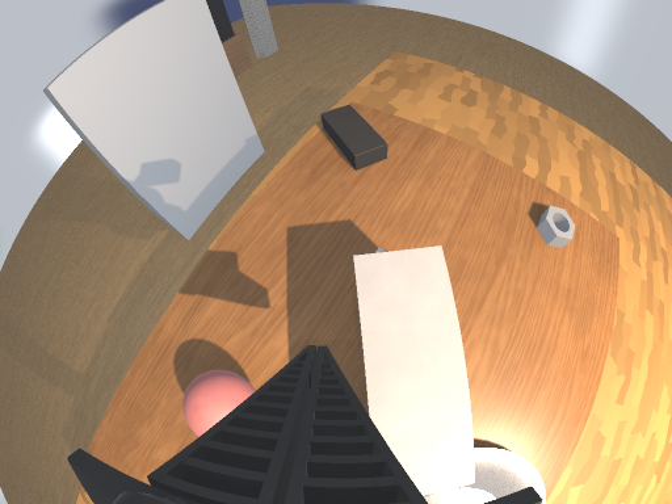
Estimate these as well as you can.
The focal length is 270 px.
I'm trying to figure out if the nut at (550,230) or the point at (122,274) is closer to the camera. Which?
The nut at (550,230).
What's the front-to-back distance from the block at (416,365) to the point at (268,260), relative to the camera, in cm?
12.7 cm.
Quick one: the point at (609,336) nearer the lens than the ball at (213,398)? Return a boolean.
False
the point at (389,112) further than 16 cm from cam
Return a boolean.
True
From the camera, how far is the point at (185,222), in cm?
126.6 cm.
